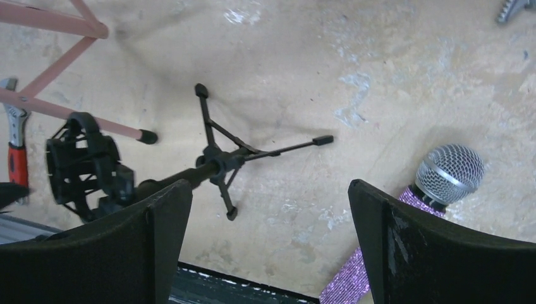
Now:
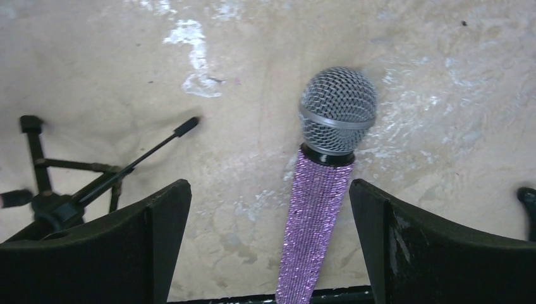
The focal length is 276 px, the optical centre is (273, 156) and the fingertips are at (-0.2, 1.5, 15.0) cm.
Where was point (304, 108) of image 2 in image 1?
[429, 160]
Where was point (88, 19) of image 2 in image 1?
[292, 43]
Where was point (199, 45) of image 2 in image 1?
[362, 91]
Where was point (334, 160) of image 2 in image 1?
[435, 205]
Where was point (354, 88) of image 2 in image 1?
[473, 162]
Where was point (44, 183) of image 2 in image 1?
[210, 138]
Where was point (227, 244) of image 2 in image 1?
[296, 239]
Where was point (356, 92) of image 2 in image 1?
[474, 165]
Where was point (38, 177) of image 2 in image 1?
[207, 131]
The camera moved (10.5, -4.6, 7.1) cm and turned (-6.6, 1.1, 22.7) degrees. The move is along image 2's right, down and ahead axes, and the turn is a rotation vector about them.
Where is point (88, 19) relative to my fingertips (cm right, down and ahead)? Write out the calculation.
Match in image 1: (292, 43)
Lens distortion: small
Without the rotation = (292, 43) rotated by (6.6, -1.1, -22.7) degrees = (234, 7)
Shift in x = 234 - 88 = 146 px
Pixels from centre = 234 - 273 = -39 px
Depth = (focal length * move right - pixels from centre * move ahead) / shift = (276 * 10.5 - (-39) * 7.1) / 146 = (2898 - (-276.9)) / 146 = 3174.9 / 146 = 21.7 cm
Right of the camera: about -14.7 cm
Down from the camera: about -10.9 cm
From the fingertips = (right, down, depth) - fingertips = (-14.7, -10.9, 21.7) - (-0.2, 1.5, 15.0) = (-14.5, -12.4, 6.7) cm
Between the fingers? no
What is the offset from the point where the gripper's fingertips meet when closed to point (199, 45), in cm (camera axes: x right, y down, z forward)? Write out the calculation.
Match in image 1: (362, 91)
Lens distortion: small
Without the rotation = (362, 91) rotated by (6.6, -1.1, -22.7) degrees = (320, 28)
Shift in x = 320 - 199 = 121 px
Pixels from centre = 320 - 273 = 47 px
Depth = (focal length * move right - pixels from centre * move ahead) / shift = (276 * 10.5 - 47 * 7.1) / 121 = (2898 - 333.7) / 121 = 2564.3 / 121 = 21.2 cm
Right of the camera = (x - centre x) * depth / focal length = (199 - 273) * 21.2 / 276 = -5.7 cm
Down from the camera = (y - centre y) * depth / focal length = (45 - 156) * 21.2 / 276 = -8.5 cm
From the fingertips = (right, down, depth) - fingertips = (-5.7, -8.5, 21.2) - (-0.2, 1.5, 15.0) = (-5.5, -10.0, 6.2) cm
Between the fingers? no
